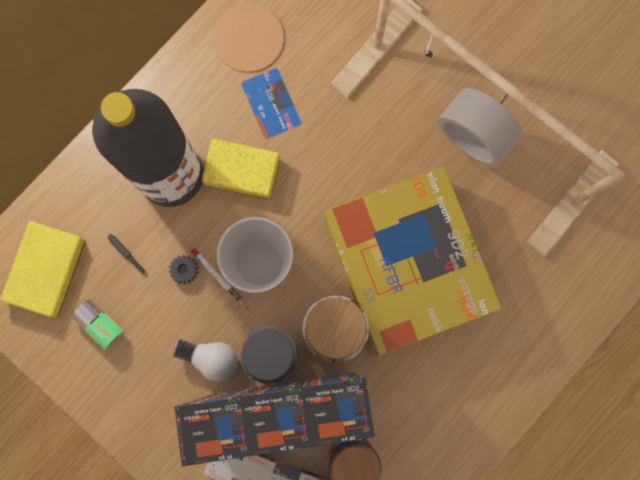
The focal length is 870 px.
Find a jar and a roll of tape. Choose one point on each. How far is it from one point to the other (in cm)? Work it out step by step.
Jar: at (335, 329), depth ≈ 100.0 cm
Roll of tape: at (482, 125), depth ≈ 103.3 cm
Offset across the image ≈ 29.6 cm
Depth offset = 103.3 - 100.0 = 3.3 cm
Total distance = √(offset across the image² + depth offset²) = √(29.6² + 3.3²) = 29.8 cm
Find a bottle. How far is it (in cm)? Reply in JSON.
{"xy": [147, 146], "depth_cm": 89.7}
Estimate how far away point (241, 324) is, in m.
1.13
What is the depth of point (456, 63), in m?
1.18
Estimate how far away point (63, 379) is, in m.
1.12
